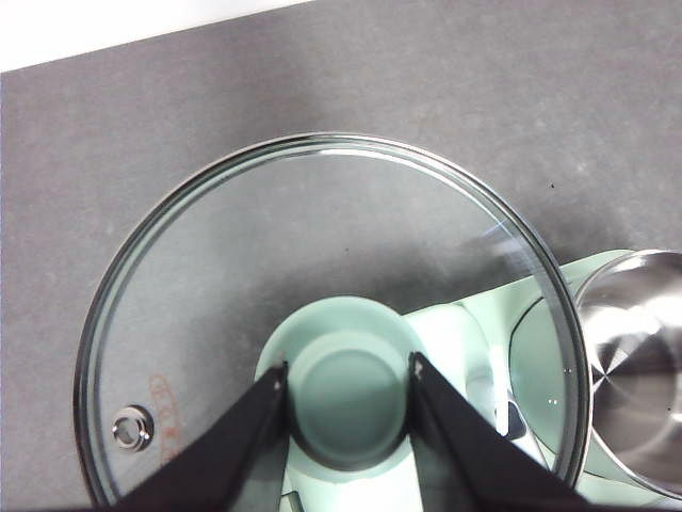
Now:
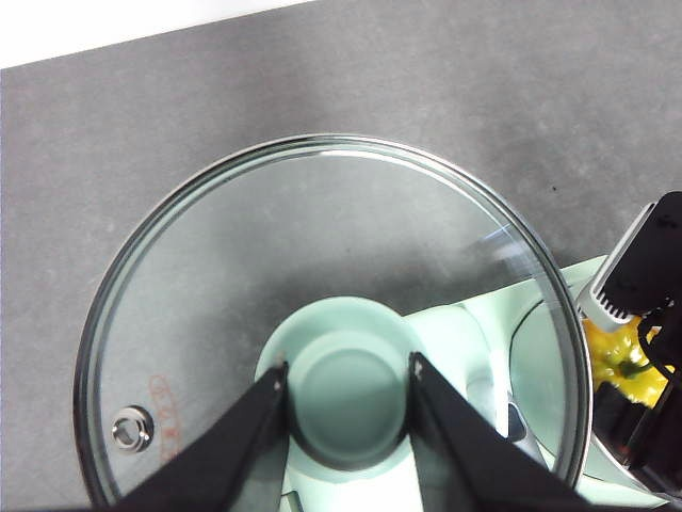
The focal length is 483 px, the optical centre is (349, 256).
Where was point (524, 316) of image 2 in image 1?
[524, 314]
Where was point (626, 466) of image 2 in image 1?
[625, 463]
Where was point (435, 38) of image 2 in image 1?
[432, 38]
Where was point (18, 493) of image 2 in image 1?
[20, 495]
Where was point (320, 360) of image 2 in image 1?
moved
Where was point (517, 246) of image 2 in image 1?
[516, 243]
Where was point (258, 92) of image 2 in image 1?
[255, 93]
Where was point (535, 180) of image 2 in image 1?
[533, 178]
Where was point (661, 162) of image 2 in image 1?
[659, 158]
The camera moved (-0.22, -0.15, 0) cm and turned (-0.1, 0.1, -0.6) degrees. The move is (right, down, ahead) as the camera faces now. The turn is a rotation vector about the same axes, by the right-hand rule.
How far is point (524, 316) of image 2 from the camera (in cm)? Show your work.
In image 1: (524, 314)
Lens distortion: small
Without the rotation = (524, 314) rotated by (0.1, -0.1, 0.6) degrees = (522, 315)
Shift in x = 522 - 524 = -2 px, too small to triangulate
Depth: about 39.0 cm
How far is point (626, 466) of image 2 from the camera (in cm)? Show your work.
In image 1: (625, 463)
Lens distortion: small
Without the rotation = (625, 463) rotated by (0.1, -0.1, 0.6) degrees = (622, 465)
Shift in x = 622 - 626 = -4 px, too small to triangulate
Depth: about 26.5 cm
